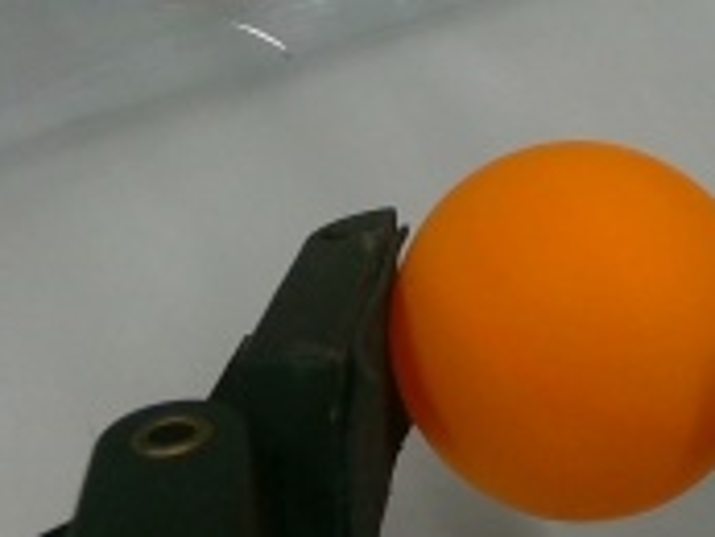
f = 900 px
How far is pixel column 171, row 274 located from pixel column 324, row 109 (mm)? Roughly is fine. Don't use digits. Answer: forty-five millimetres
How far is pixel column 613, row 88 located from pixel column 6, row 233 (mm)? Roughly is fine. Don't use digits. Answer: one hundred nineteen millimetres
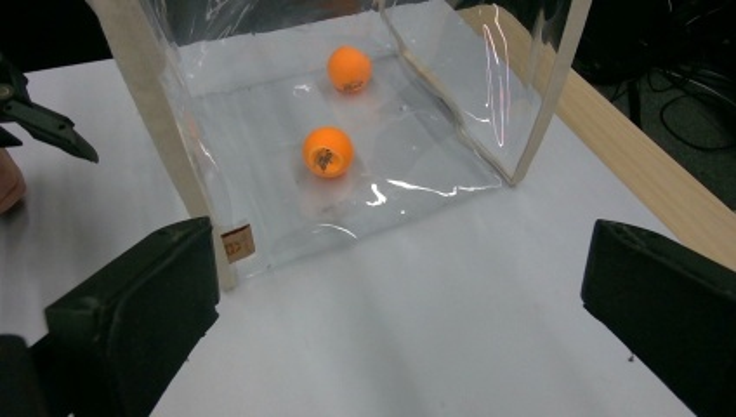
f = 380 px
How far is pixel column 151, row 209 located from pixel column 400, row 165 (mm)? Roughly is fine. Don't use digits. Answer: two hundred millimetres
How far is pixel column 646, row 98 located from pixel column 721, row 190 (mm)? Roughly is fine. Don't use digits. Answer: four hundred twenty-three millimetres
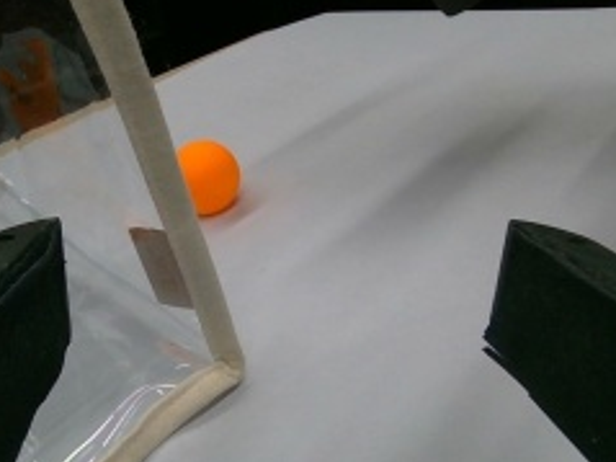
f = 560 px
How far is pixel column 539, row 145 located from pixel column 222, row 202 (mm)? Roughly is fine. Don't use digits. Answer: one hundred eighty-two millimetres
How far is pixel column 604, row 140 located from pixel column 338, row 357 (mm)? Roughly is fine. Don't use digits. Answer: two hundred twenty-one millimetres
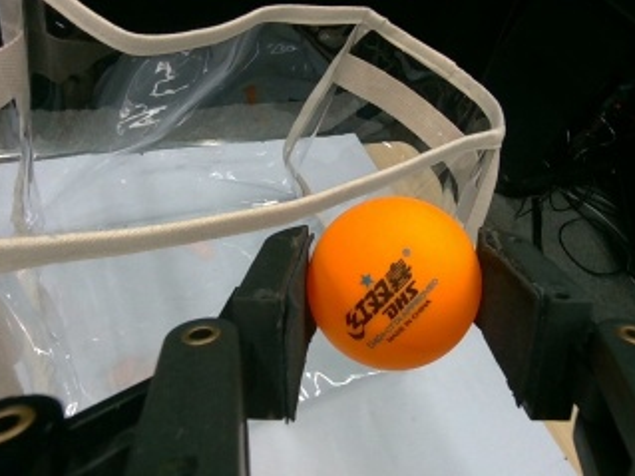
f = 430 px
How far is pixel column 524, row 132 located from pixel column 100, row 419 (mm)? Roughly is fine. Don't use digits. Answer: one thousand six hundred five millimetres
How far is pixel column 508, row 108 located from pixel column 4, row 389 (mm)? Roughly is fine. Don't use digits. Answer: one thousand four hundred ninety-nine millimetres
